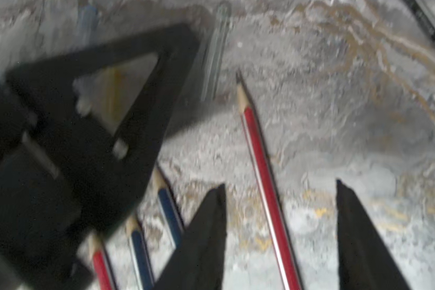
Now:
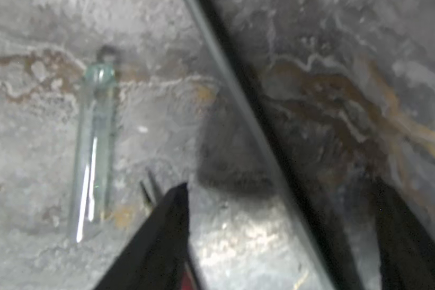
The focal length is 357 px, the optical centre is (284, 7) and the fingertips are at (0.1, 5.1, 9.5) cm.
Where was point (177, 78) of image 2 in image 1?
[260, 14]
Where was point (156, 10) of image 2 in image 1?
out of view
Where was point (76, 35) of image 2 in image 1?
out of view
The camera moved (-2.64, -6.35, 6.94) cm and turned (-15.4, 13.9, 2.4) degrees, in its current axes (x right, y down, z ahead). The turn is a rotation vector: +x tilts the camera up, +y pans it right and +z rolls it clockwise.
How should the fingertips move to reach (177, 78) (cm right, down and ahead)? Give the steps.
In image 1: (260, 14)
Lens distortion: small
With the camera's turn undone = (260, 14) rotated by (15.4, -13.9, -2.4) degrees = (165, -83)
Shift in y = -83 − 78 = -161 px
Pixels from centre = -83 − 7 = -90 px
Depth = (focal length × move down − pixels from centre × move ahead) / shift = (357 × (-6.35) − (-90) × 6.94) / (-161) = (-2266.95 − (-624.6)) / (-161) = -1642.35 / (-161) = 10.2 cm
Right of the camera = (x − centre x) × depth / focal length = (177 − 284) × 10.2 / 357 = -3.1 cm
Down from the camera = (y − centre y) × depth / focal length = (78 − 7) × 10.2 / 357 = 2.0 cm
From the fingertips = (right, down, depth) − fingertips = (-3.1, 2.0, 10.2) − (0.1, 5.1, 9.5) = (-3.2, -3.1, 0.7) cm
Would closing now pinch that exact spot? no
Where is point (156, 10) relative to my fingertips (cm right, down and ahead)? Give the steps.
In image 1: out of view, so can't triangulate
Depth ≈ 10.3 cm
Right of the camera = (x − centre x) × depth / focal length = (156 − 284) × 10.3 / 357 = -3.7 cm
Down from the camera = (y − centre y) × depth / focal length = (10 − 7) × 10.3 / 357 = 0.1 cm
From the fingertips = (right, down, depth) − fingertips = (-3.7, 0.1, 10.3) − (0.1, 5.1, 9.5) = (-3.8, -5.0, 0.8) cm
Would closing now pinch that exact spot? no
